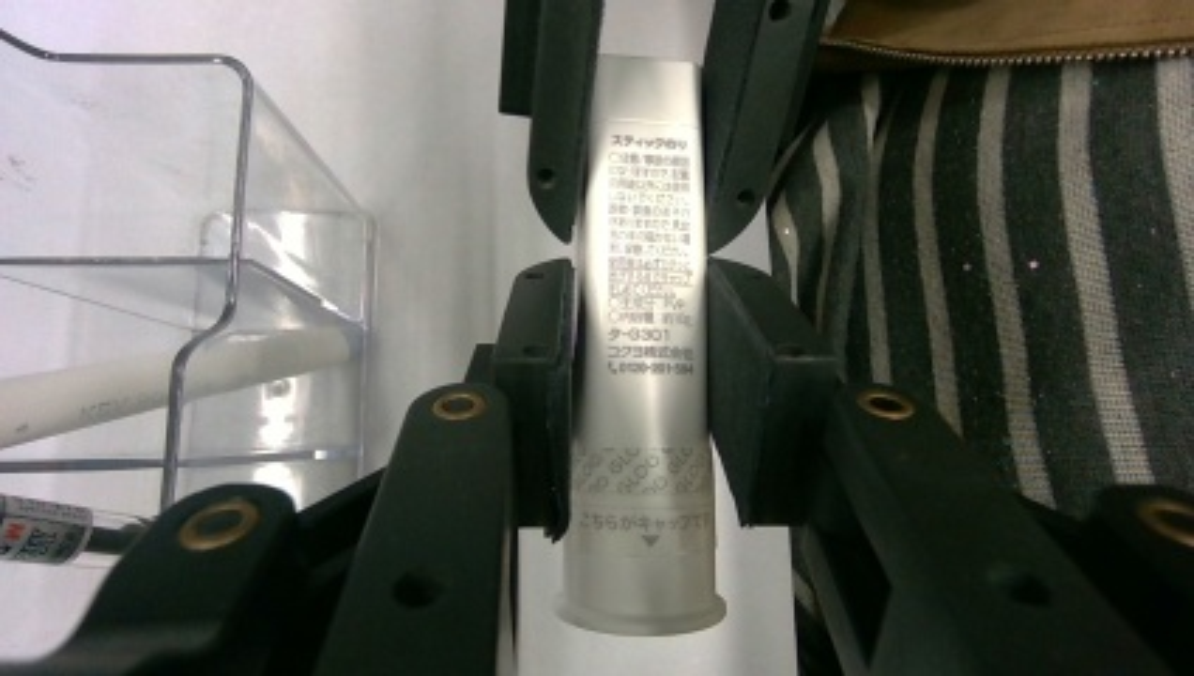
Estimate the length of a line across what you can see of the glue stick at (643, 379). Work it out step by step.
True span ≈ 8.3 cm
Opposite edges: (643, 60), (643, 635)
Apparent span = 635 - 60 = 575 px
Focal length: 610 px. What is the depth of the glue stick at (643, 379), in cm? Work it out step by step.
Distance = focal length * true span / apparent span = 610 * 8.3 / 575 = 8.8 cm
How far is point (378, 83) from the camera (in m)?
0.222
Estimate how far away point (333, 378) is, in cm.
20.0
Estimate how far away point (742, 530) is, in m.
0.202
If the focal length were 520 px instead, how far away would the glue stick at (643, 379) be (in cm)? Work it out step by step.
Distance = focal length * true span / apparent span = 520 * 8.3 / 575 = 7.5 cm
